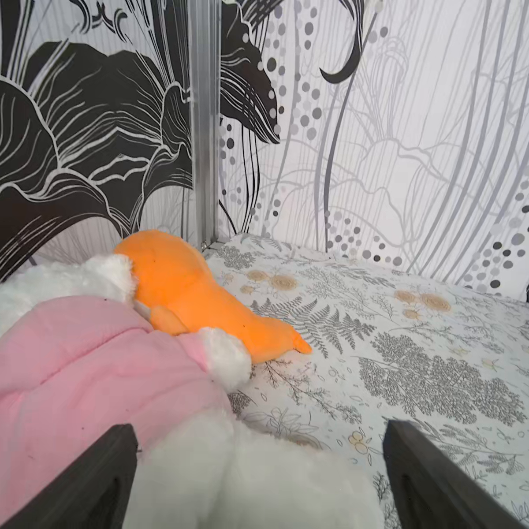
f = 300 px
The plush toy at pixel column 78, row 370 lies to the gripper's left.
Measured along the approach axis, the fingertips are short of the orange plush by seven inches.
